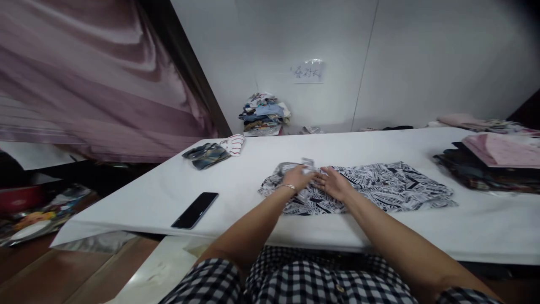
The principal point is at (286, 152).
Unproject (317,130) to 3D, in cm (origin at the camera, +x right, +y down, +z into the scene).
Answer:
(38.6, -36.8, 162.8)

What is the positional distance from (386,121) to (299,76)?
119.1 centimetres

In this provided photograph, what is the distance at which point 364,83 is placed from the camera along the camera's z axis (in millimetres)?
1275

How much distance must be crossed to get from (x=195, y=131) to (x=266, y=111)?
0.914 metres

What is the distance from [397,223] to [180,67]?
239.0 cm

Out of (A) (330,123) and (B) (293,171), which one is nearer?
(B) (293,171)

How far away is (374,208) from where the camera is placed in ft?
1.023

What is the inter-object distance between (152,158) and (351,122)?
210.5cm

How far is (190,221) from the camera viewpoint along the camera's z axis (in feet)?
1.406

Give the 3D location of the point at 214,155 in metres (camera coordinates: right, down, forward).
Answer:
(-0.428, 0.022, 0.777)

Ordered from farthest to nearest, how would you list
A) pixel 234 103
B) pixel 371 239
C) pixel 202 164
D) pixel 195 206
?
pixel 234 103
pixel 202 164
pixel 195 206
pixel 371 239

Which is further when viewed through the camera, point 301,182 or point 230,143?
point 230,143

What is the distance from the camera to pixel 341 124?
1568 millimetres

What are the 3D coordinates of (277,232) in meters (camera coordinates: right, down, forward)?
(-0.024, 0.296, 0.365)

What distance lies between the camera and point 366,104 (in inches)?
55.70

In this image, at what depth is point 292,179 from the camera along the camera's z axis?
378 millimetres

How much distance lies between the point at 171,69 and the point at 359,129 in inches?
88.14

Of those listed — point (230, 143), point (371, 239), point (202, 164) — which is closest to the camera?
point (371, 239)

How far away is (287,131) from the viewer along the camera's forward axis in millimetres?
1704

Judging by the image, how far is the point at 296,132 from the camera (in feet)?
5.559

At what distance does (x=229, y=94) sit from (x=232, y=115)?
0.982ft

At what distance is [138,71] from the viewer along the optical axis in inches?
41.58

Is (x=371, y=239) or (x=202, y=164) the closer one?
(x=371, y=239)
